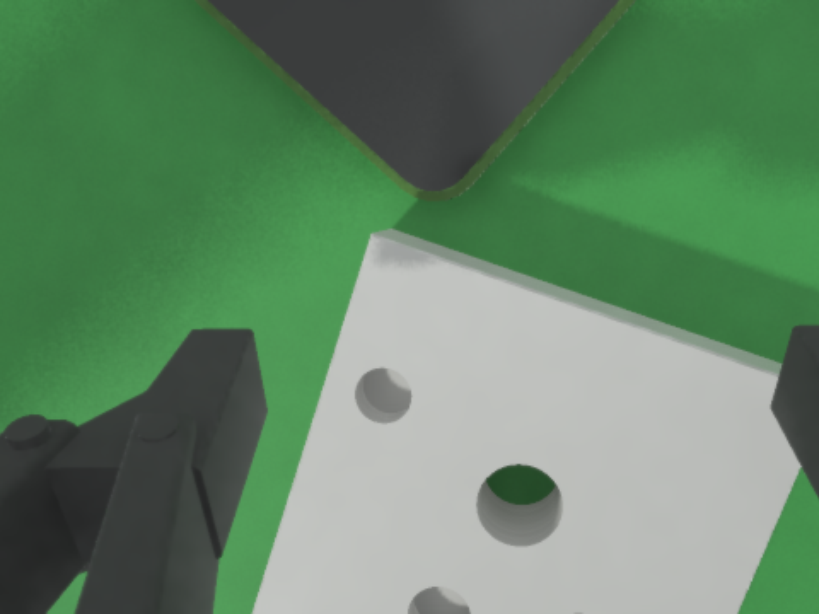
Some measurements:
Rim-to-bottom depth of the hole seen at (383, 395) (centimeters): 0.7
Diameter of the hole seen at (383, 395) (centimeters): 1.1
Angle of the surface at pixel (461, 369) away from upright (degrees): 90
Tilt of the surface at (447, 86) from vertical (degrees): 90
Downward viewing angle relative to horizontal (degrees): 77
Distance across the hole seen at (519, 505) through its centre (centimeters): 1.7
